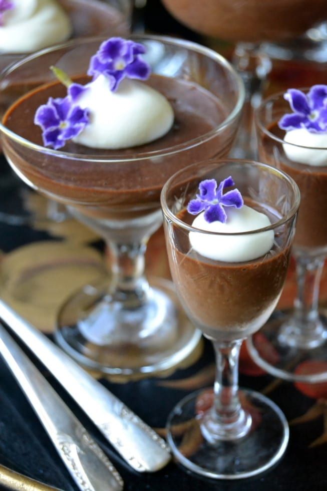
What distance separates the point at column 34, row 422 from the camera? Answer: 42.9 cm.
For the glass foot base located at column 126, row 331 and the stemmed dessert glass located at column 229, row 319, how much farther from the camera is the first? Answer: 9.7 cm.
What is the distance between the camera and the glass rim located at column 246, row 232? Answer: 36.5 cm.
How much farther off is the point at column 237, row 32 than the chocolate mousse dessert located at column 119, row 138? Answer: 9.3 cm.
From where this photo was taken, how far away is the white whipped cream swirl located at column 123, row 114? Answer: 41.6 cm.
